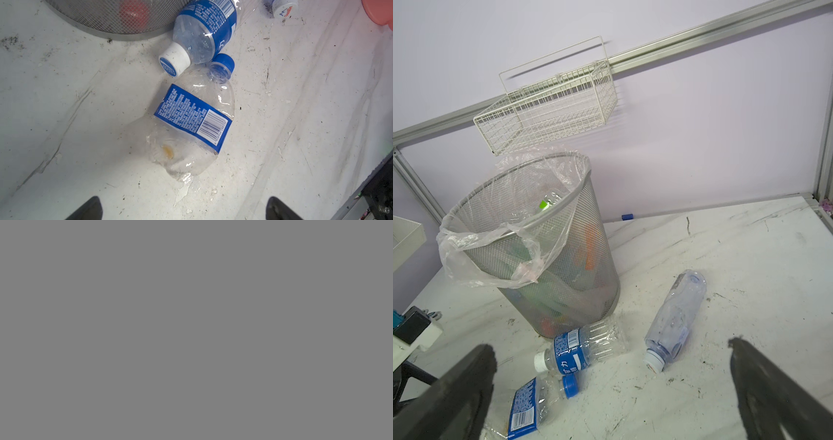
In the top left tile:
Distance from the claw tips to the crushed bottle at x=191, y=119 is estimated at 0.10 m.
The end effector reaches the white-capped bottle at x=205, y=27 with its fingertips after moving 0.02 m to the right, 0.09 m up and 0.12 m forward.
